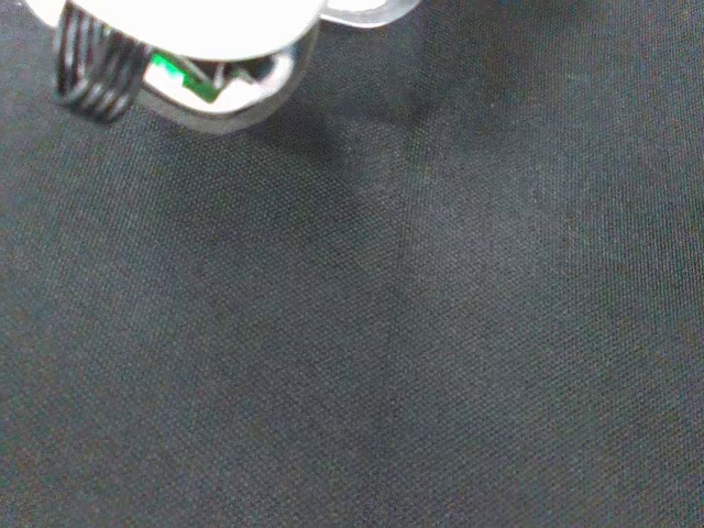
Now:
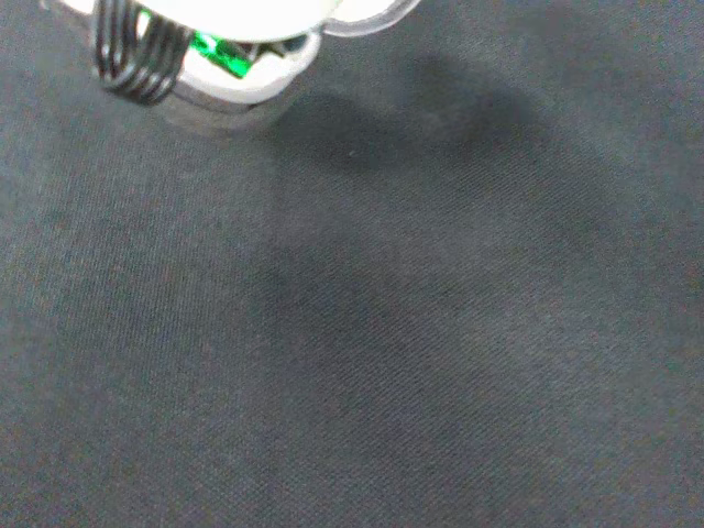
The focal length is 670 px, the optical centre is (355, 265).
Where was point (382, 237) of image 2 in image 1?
[518, 203]
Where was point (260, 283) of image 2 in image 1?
[379, 232]
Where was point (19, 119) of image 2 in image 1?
out of view
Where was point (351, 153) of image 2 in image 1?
[493, 100]
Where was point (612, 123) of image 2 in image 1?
out of view
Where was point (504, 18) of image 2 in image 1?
out of view
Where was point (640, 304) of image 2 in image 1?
out of view
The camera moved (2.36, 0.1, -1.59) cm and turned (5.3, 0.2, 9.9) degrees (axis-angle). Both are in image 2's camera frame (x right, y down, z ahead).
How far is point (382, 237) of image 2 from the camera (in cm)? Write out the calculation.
Same point in image 1: (518, 203)
Lens distortion: small
Without the rotation = (518, 203) rotated by (-5.3, -0.2, -9.9) degrees = (507, 238)
Shift in x = 507 - 382 = 125 px
Pixels from centre = 507 - 355 = 152 px
Depth = (focal length · move right - pixels from centre · move ahead) / shift = (670 · 2.36 - 152 · (-1.59)) / 125 = (1581.2 - (-241.68)) / 125 = 1822.88 / 125 = 14.6 cm
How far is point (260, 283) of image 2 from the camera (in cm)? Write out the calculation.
Same point in image 1: (379, 232)
Lens distortion: small
Without the rotation = (379, 232) rotated by (-5.3, -0.2, -9.9) degrees = (376, 290)
Shift in x = 376 - 260 = 116 px
Pixels from centre = 376 - 355 = 21 px
Depth = (focal length · move right - pixels from centre · move ahead) / shift = (670 · 2.36 - 21 · (-1.59)) / 116 = (1581.2 - (-33.39)) / 116 = 1614.59 / 116 = 13.9 cm
